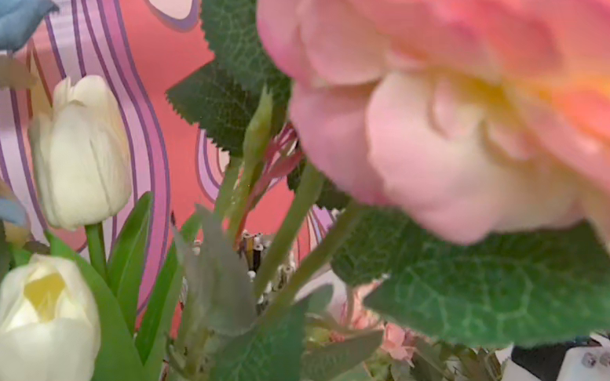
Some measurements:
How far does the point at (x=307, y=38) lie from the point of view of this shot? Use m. Roughly 0.071 m.
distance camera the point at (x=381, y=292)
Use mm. 99 mm, roughly.
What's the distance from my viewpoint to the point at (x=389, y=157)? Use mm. 69 mm.
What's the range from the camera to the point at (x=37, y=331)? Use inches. I'd say 4.2 in.
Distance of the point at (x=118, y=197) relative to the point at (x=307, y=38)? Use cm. About 14.0 cm apart.
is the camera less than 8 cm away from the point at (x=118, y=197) No
